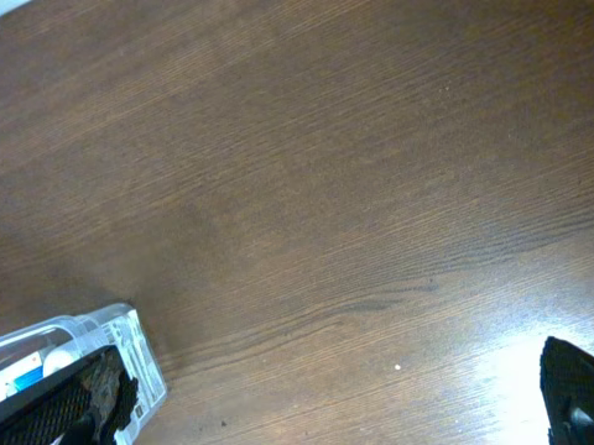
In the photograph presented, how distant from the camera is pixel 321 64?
1.248 feet

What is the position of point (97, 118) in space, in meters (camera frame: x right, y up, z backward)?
(-0.202, 0.106, -0.415)

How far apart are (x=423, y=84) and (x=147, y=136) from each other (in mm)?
274

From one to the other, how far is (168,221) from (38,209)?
0.143 metres

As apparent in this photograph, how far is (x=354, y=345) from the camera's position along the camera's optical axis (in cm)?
38.9

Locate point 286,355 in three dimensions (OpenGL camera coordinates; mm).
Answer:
(-10, -132, -400)

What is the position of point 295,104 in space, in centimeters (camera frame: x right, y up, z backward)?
(-0.1, 11.3, -38.6)

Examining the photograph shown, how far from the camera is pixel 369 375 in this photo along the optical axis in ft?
1.276

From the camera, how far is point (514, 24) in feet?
1.159

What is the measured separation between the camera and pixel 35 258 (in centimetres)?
43.3

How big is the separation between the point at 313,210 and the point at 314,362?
0.493 feet

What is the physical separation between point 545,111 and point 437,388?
0.279 metres

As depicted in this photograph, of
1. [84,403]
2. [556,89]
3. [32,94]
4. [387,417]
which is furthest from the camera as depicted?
[32,94]

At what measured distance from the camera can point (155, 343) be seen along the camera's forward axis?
1.377 feet

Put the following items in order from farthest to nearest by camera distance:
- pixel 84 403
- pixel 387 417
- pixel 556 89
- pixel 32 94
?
pixel 32 94 > pixel 387 417 > pixel 556 89 > pixel 84 403

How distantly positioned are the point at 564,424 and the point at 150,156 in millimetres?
401

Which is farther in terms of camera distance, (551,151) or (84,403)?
(551,151)

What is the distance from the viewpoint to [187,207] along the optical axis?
1.333ft

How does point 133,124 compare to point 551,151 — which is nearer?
point 551,151

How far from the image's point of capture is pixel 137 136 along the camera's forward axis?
0.410m

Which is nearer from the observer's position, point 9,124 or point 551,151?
point 551,151

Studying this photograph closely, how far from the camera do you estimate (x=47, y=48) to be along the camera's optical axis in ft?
1.375

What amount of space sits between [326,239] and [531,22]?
273mm
